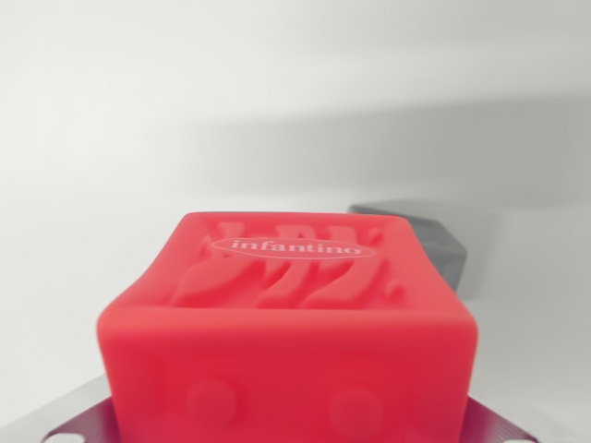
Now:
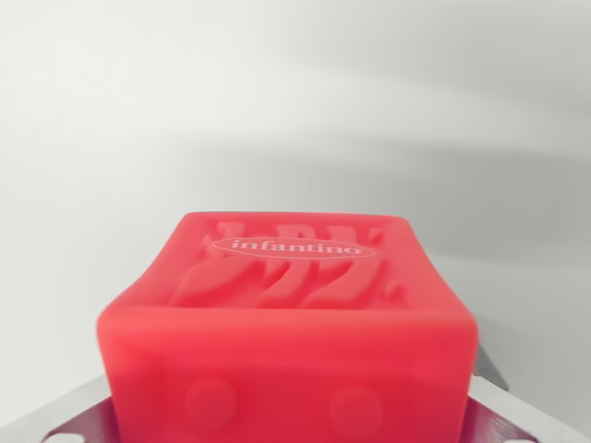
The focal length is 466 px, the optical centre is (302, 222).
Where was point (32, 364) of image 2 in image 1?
[38, 342]
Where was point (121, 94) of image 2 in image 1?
[44, 65]
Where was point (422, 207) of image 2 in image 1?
[353, 102]
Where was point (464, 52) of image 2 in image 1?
out of view
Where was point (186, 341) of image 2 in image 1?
moved
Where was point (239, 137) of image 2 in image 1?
[161, 77]
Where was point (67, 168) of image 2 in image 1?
[17, 148]
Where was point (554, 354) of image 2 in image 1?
[528, 220]
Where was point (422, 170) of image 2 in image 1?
[342, 65]
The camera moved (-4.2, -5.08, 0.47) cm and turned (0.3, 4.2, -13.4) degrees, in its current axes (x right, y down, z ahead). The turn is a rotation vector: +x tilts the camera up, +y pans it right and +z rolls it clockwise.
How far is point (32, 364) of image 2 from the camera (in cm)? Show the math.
In image 1: (38, 342)
Lens distortion: small
Corrected for the turn = (38, 342) rotated by (-0.3, -4.2, 13.4) degrees = (-32, 279)
Disparity in y = 279 - 364 = -85 px
Pixels from centre = 279 - 222 = 57 px
Depth = (focal length · move down - pixels from centre · move ahead) / disparity = (466 · (-5.08) - 57 · 0.47) / (-85) = (-2367.28 - 26.79) / (-85) = -2394.07 / (-85) = 28.2 cm
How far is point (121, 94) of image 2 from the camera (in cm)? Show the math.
In image 1: (44, 65)
Lens distortion: small
Corrected for the turn = (44, 65) rotated by (-0.3, -4.2, 13.4) degrees = (44, -1)
Disparity in y = -1 - 94 = -95 px
Pixels from centre = -1 - 222 = -223 px
Depth = (focal length · move down - pixels from centre · move ahead) / disparity = (466 · (-5.08) - (-223) · 0.47) / (-95) = (-2367.28 - (-104.81)) / (-95) = -2262.47 / (-95) = 23.8 cm
